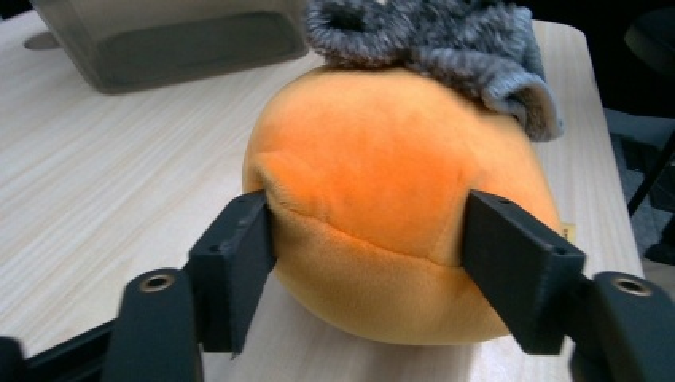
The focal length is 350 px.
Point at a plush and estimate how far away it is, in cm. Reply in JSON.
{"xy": [376, 142], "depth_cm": 9.1}
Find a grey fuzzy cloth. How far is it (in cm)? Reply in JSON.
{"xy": [462, 42], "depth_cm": 10.0}
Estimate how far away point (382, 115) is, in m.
0.09
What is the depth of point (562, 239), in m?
0.07
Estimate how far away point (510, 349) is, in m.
0.16
